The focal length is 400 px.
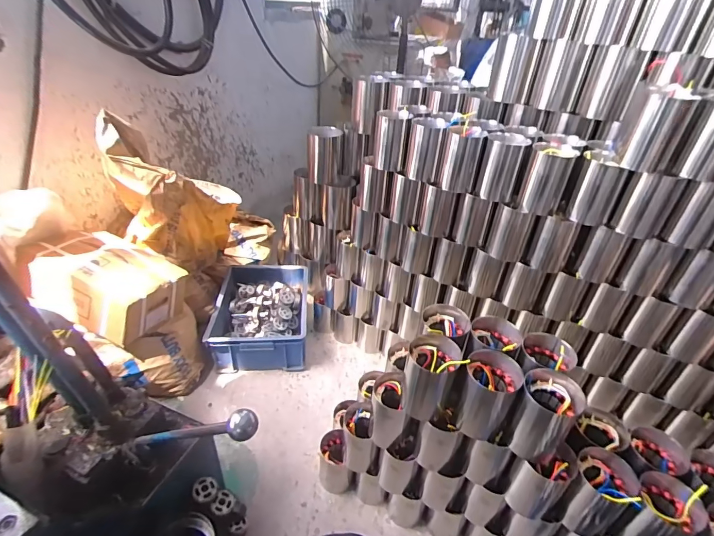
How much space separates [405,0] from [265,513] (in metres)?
1.707

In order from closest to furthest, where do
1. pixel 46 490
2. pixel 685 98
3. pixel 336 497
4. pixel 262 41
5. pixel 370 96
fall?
pixel 46 490 → pixel 685 98 → pixel 336 497 → pixel 370 96 → pixel 262 41

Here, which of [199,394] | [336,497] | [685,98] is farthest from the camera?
[199,394]

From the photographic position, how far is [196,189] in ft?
3.447

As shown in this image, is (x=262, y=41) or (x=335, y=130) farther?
(x=262, y=41)

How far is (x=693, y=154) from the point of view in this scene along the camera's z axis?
721mm

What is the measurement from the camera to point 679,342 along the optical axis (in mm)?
888

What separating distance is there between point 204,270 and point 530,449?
109.3cm

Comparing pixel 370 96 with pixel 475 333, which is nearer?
pixel 475 333

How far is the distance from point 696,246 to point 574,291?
24.0cm

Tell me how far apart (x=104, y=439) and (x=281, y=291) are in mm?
772

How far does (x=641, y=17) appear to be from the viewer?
88.1cm

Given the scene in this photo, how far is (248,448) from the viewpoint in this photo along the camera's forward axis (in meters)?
1.057

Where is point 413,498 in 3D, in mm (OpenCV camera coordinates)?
(122, 495, 858)

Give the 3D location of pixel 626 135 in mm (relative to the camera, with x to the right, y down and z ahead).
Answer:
(508, -250, 752)

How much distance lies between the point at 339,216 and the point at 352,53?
1312 mm

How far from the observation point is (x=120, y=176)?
1.007 m

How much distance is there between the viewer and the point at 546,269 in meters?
0.932

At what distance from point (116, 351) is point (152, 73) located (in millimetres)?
880

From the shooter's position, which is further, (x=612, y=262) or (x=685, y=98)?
(x=612, y=262)

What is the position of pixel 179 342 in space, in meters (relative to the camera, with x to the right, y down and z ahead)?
(-0.480, 0.203, 1.081)

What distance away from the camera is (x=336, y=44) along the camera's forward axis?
7.245ft

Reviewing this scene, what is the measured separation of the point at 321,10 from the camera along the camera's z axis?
2067 millimetres
